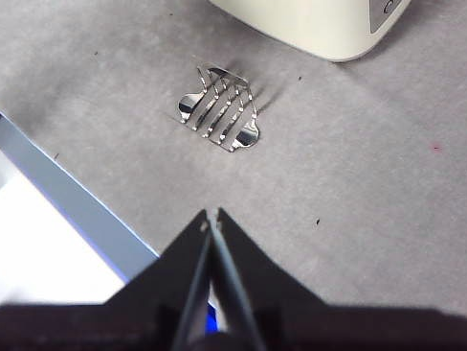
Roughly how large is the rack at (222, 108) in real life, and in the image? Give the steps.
Actual size ~ 8.7 cm
Edges: (208, 139), (241, 77)
Apparent size = sqrt((241 - 208)**2 + (139 - 77)**2) = 70 px
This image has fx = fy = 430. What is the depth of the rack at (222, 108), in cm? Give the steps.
Distance from the camera = focal length * actual size / apparent size = 430 * 8.7 / 70 = 53.4 cm
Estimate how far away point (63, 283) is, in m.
0.497
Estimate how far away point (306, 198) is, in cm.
43.7
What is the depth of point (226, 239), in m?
0.106
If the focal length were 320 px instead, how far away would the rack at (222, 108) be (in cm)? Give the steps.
Distance from the camera = focal length * actual size / apparent size = 320 * 8.7 / 70 = 39.8 cm
